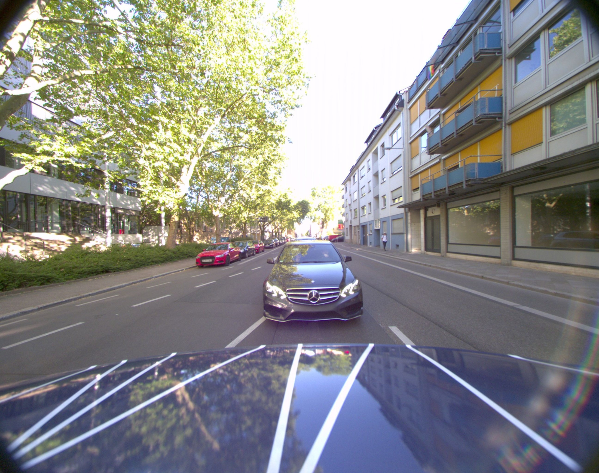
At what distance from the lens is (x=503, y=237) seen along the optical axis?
30.0 feet

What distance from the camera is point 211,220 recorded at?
156 ft

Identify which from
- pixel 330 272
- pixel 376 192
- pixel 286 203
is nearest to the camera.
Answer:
pixel 330 272

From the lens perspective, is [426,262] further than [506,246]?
Yes

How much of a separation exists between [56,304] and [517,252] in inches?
633

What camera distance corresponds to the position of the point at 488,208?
41.7 ft

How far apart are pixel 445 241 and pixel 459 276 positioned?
201 inches

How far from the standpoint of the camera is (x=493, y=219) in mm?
12714

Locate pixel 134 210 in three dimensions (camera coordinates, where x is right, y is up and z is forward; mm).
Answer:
(-21187, 3669, 26865)

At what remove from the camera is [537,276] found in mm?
7469

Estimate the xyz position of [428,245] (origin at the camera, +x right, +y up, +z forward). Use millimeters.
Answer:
(9002, -477, 14788)

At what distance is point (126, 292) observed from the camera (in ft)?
24.7

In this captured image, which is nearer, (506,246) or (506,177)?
(506,177)

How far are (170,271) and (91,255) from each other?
3.38 meters

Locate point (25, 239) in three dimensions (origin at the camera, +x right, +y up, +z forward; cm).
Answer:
(-1683, -2, 1288)

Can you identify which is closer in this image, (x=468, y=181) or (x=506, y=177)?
(x=506, y=177)

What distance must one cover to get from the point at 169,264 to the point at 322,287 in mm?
13236

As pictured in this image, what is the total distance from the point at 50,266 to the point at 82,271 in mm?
1048

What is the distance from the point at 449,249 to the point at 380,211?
459 inches

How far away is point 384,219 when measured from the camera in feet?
73.7

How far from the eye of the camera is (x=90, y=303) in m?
6.28

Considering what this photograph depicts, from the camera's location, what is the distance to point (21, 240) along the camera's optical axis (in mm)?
12541

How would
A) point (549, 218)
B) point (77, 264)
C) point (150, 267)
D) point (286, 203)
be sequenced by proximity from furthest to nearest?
1. point (286, 203)
2. point (549, 218)
3. point (150, 267)
4. point (77, 264)
